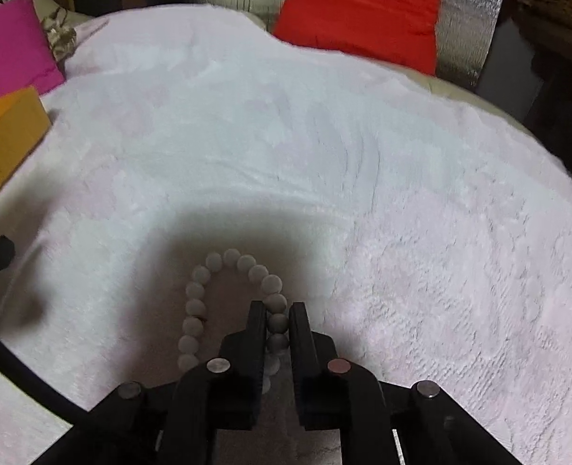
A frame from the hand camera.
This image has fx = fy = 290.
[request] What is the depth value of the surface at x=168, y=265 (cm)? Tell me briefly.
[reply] Estimated at 15 centimeters.
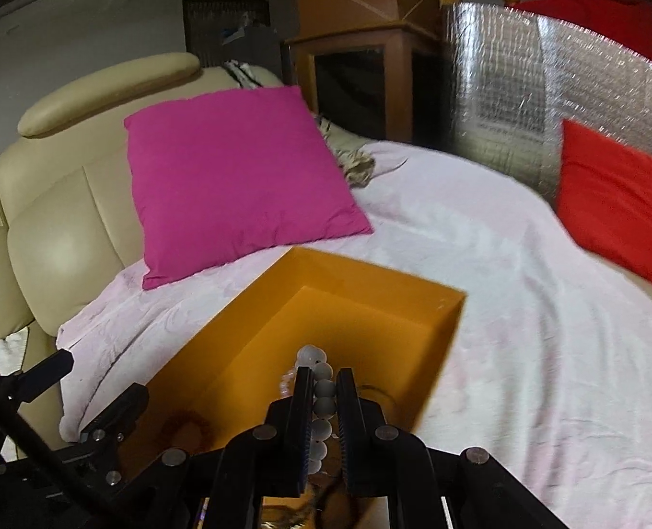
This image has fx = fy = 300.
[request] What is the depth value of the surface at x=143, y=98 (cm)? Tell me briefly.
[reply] Estimated at 55 centimeters.
